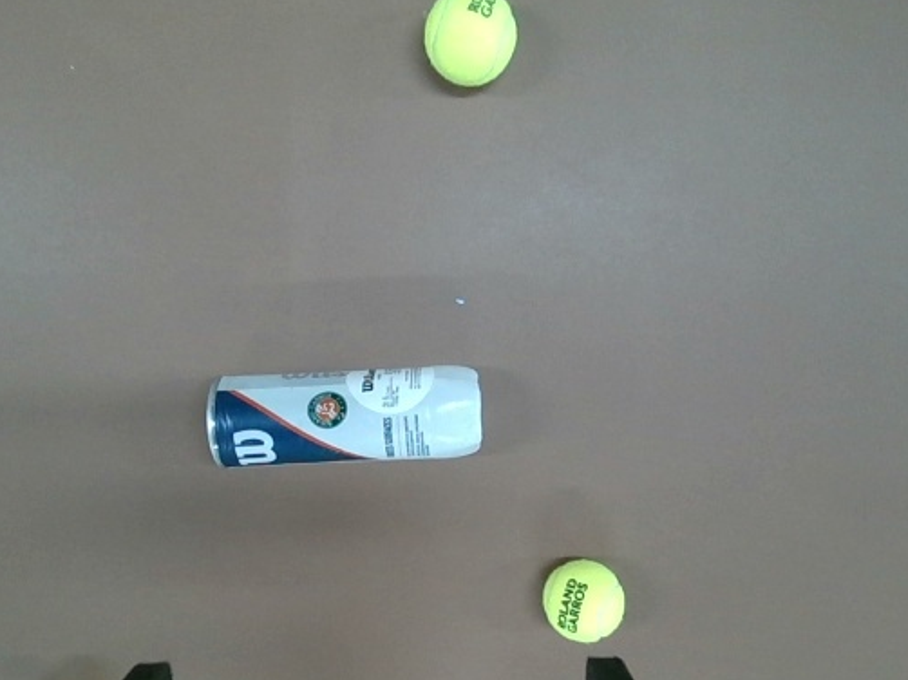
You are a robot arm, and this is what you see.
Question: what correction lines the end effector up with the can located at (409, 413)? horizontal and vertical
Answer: I'd say 1 millimeter to the right and 17 millimeters up.

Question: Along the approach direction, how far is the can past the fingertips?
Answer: The can: 380 millimeters.

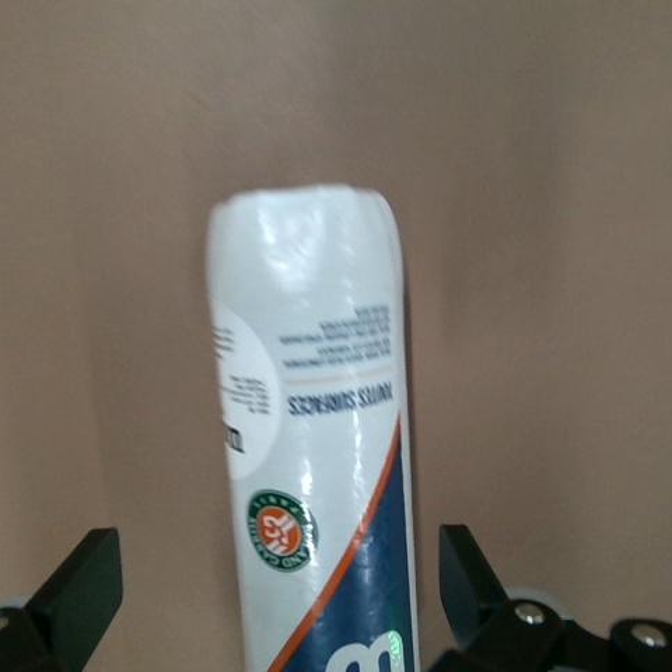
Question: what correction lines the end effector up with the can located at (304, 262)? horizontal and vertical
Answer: I'd say 7 millimeters to the right and 83 millimeters up.

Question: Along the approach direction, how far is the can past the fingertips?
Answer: The can: 34 millimeters.

